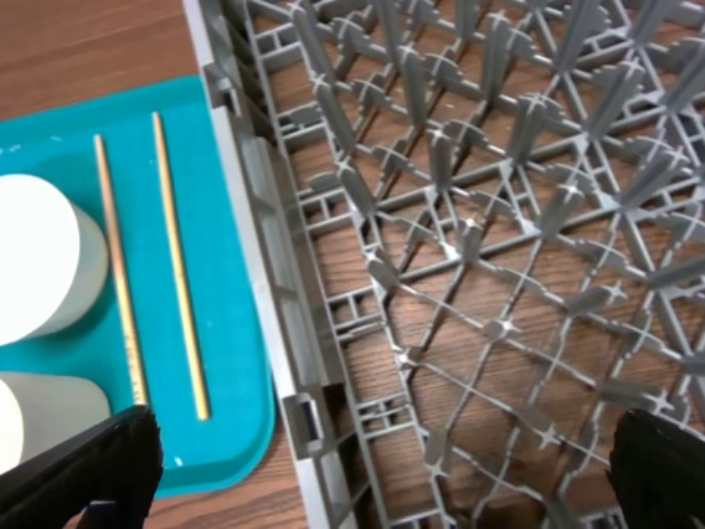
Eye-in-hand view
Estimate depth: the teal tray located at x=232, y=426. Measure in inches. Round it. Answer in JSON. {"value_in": 13}
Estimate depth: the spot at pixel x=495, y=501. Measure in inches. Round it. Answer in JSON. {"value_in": 11}
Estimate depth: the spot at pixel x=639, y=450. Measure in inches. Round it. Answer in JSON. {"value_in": 3}
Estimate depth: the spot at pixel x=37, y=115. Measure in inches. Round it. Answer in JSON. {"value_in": 16}
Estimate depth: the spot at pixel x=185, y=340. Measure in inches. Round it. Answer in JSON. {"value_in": 14}
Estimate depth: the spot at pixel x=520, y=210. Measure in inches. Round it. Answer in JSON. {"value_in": 12}
